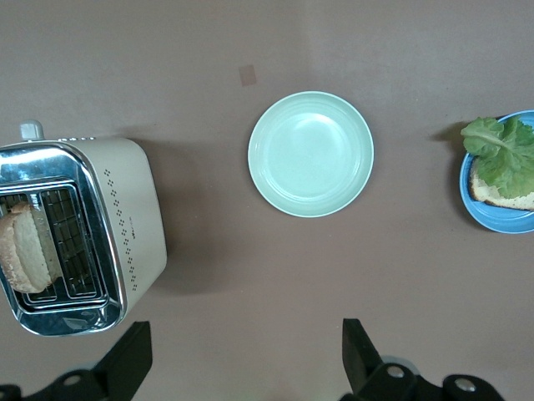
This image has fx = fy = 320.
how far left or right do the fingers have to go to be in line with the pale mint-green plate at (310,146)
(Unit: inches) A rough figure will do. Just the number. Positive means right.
3

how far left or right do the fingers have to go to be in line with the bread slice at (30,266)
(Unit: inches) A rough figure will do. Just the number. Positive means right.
-10

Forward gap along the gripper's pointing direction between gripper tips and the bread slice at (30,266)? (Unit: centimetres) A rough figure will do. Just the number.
20

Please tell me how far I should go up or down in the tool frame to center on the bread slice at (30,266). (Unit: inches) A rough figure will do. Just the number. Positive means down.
1

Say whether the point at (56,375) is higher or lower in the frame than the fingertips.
lower

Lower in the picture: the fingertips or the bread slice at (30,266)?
the fingertips

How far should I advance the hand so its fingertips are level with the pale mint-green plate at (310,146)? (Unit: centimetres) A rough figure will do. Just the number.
38

